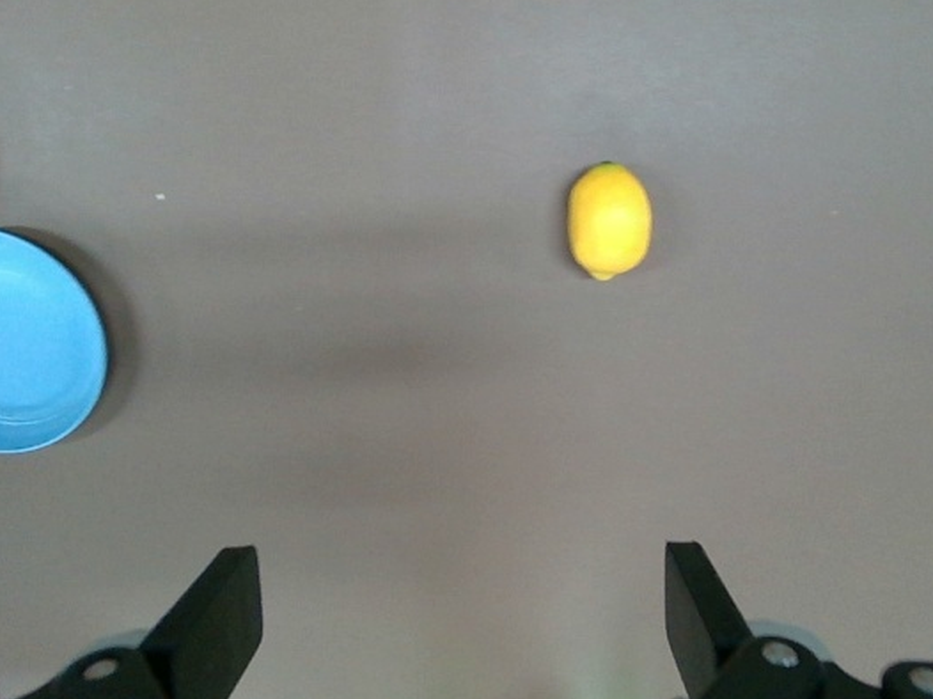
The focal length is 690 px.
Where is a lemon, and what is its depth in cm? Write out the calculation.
Position in the image: (607, 204)
Edge pixels: (610, 162), (610, 277)
Apparent span = 277 - 162 = 115 px
Actual span ≈ 8.9 cm
Depth = focal length * actual span / apparent span = 690 * 8.9 / 115 = 53.4 cm
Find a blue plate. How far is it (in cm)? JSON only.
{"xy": [20, 337], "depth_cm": 58.5}
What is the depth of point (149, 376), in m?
0.601
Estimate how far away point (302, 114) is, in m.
0.549
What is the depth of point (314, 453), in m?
0.617
